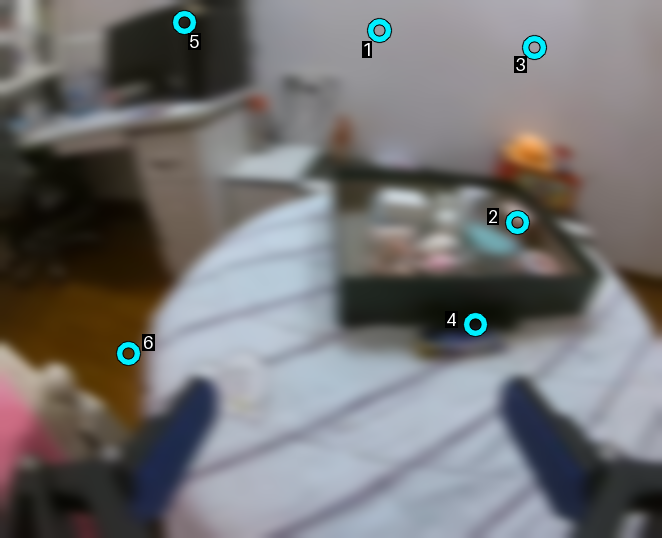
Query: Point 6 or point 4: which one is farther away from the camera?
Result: Point 6.
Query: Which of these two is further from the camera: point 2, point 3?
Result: Point 3.
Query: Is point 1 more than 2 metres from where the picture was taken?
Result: No.
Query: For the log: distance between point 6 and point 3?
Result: 2.024 metres.
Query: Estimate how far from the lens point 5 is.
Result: 0.937 metres.
